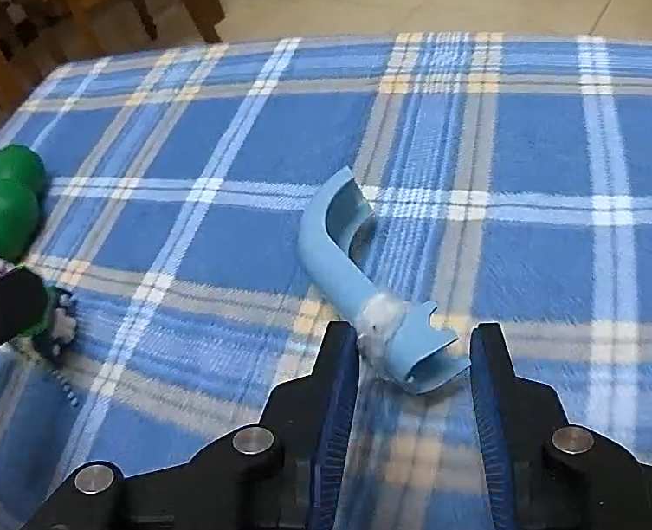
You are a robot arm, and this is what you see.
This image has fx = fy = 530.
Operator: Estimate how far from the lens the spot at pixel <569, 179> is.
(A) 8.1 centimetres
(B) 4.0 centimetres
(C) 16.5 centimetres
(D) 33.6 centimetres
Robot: (C)
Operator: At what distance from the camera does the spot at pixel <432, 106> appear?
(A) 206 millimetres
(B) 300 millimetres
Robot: (A)
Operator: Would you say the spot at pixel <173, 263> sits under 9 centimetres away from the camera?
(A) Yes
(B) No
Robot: (B)
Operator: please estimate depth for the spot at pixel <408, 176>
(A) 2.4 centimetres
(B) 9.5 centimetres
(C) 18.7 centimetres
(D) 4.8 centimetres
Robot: (C)
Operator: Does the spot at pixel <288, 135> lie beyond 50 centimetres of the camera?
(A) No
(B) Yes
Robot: (A)
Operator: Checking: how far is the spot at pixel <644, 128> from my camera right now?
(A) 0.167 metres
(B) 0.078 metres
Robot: (A)
